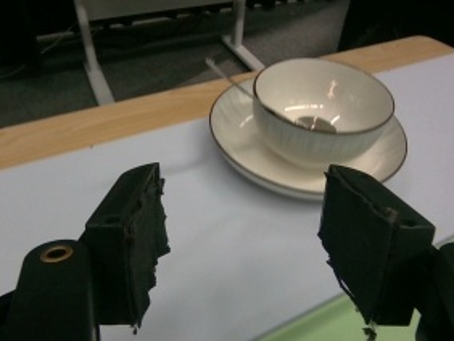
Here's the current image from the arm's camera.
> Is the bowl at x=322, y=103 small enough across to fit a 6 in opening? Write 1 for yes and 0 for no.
1
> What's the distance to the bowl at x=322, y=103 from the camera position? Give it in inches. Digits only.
13.3
